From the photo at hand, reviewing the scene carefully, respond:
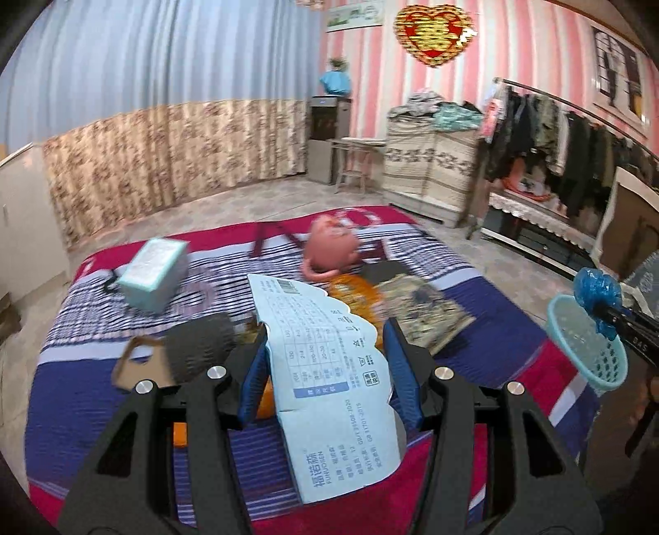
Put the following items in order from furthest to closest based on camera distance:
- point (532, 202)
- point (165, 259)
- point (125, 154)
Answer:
point (532, 202) → point (125, 154) → point (165, 259)

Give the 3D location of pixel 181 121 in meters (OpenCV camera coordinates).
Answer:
(-1.306, -1.244, 1.724)

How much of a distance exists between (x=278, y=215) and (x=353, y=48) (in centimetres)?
222.3

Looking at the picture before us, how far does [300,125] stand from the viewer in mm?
2684

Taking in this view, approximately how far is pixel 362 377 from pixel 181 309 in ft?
0.92

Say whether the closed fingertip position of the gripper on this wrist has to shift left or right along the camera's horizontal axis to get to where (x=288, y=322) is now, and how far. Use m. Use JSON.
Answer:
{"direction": "left", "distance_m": 0.019}

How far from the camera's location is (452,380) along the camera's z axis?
0.216 ft

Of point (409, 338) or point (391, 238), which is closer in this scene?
point (409, 338)

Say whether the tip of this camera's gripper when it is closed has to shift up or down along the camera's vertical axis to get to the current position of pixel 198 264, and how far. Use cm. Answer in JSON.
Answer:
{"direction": "up", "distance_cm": 3.1}

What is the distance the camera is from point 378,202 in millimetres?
2339

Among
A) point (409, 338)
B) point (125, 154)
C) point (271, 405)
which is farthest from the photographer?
point (125, 154)

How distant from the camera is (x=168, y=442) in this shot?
0.159ft

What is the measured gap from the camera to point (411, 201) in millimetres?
2064

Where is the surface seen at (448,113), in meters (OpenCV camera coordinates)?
(0.925, -1.154, 1.580)

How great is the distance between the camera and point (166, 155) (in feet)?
5.79

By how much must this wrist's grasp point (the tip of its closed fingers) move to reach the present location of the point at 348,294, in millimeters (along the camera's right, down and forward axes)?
(24, 5, 180)

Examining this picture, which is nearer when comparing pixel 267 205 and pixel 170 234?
pixel 170 234

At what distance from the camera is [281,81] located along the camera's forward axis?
7.334 ft

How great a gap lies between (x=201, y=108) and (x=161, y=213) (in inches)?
40.59

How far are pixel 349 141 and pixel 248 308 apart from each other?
2222 mm

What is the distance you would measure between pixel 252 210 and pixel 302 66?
1888 millimetres

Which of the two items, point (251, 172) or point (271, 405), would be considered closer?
point (271, 405)

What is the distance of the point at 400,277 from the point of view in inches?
13.66

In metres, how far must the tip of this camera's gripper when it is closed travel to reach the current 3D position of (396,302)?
0.19

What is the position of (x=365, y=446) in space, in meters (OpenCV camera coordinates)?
(0.015, 0.076, 0.084)

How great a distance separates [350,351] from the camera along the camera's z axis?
0.11m

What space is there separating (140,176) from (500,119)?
2882 mm
